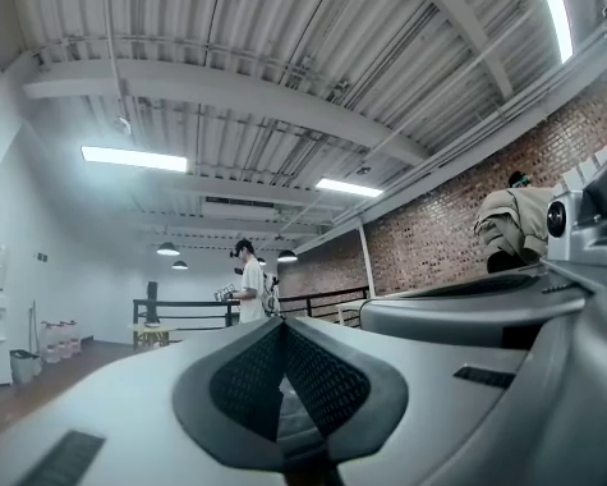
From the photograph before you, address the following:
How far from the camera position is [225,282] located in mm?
5182

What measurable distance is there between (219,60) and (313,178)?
254.4cm

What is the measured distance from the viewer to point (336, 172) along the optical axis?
3368mm

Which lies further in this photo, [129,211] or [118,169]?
[129,211]

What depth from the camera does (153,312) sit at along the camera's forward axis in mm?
2860

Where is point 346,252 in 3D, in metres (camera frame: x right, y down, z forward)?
(1.132, 0.258, 5.032)

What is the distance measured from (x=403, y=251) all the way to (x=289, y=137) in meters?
3.022

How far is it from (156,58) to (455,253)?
15.276ft

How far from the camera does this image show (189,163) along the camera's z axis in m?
2.504

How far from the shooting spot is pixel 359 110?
6.726ft

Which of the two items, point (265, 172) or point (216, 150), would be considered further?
point (265, 172)

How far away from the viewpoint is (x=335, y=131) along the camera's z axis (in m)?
1.914

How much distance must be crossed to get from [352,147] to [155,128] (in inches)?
109.12

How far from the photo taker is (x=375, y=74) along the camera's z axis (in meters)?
1.551

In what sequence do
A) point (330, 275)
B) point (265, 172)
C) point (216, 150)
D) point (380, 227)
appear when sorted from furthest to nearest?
point (330, 275)
point (380, 227)
point (265, 172)
point (216, 150)

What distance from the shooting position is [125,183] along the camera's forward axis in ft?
7.219

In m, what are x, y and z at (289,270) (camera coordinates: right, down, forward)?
(-0.480, 0.959, 6.678)

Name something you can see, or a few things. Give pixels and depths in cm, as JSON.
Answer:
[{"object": "brick wall", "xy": [440, 247], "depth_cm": 307.6}]
